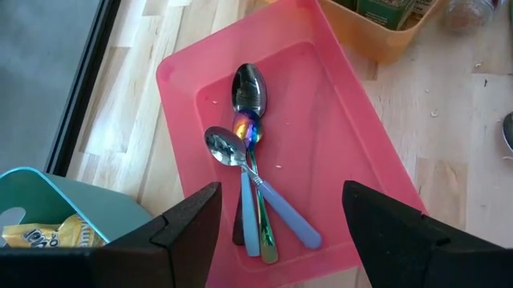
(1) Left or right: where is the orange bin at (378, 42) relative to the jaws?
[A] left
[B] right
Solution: B
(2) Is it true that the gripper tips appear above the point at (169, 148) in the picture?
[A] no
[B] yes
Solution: A
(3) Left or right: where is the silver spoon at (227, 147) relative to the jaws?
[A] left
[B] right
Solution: A
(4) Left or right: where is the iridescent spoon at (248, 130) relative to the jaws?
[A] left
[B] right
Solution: A
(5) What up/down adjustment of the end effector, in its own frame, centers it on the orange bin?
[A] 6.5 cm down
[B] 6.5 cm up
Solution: B
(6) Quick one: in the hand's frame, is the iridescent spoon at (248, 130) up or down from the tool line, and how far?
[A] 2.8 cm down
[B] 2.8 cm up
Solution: A
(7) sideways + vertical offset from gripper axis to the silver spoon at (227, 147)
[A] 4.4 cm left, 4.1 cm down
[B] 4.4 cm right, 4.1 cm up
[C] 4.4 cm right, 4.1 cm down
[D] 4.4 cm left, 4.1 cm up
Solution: A
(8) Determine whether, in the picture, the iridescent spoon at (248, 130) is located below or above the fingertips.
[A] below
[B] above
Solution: B
